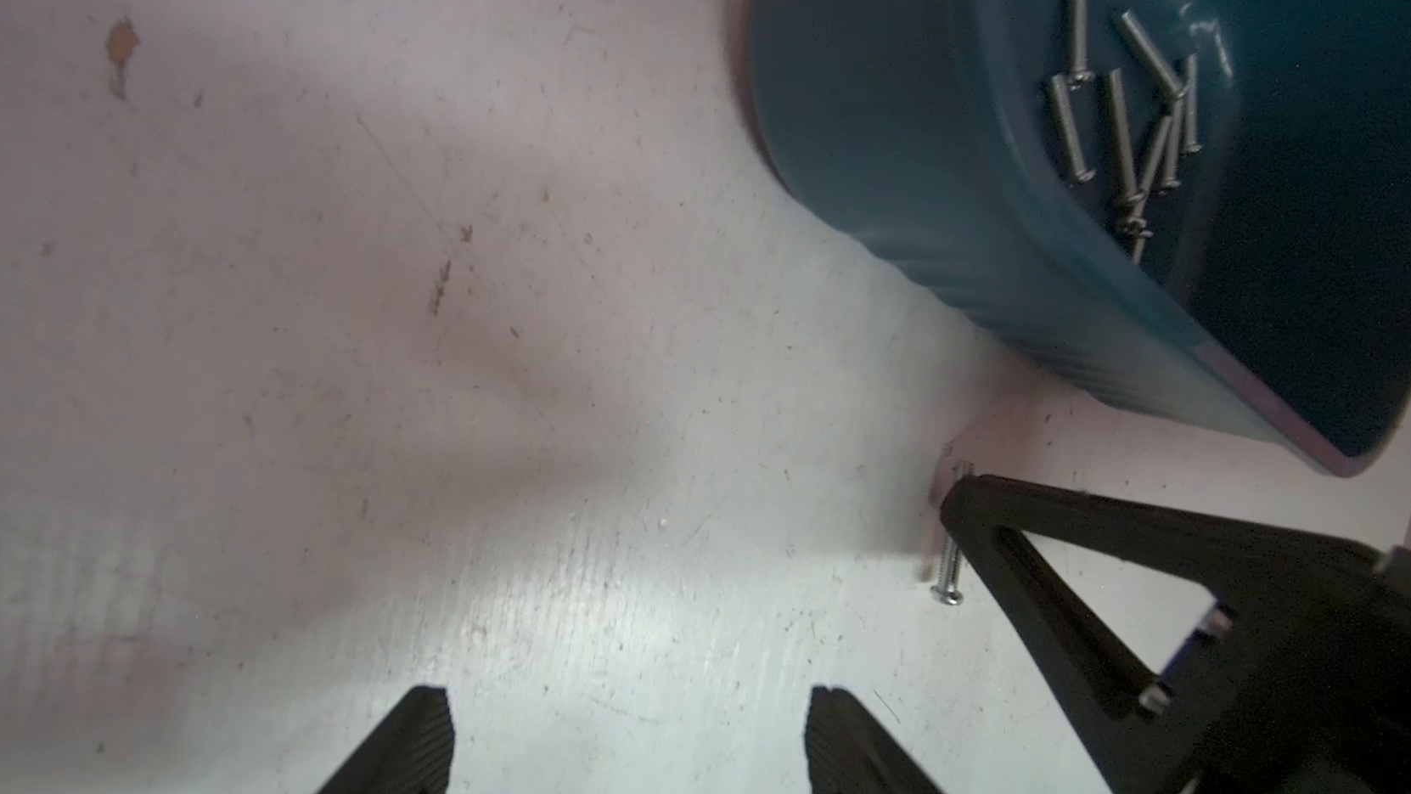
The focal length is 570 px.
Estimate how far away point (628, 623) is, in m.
0.141
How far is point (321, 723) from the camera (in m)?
0.113
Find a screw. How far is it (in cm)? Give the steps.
Location: (1083, 171)
Opposite edges: (1052, 76), (1084, 181)
Apparent size = √((1084 - 1052)² + (181 - 76)²) = 110 px
Actual size ≈ 3.4 cm
Depth = focal length × actual size / apparent size = 570 × 3.4 / 110 = 17.6 cm
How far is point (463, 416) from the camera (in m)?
0.117
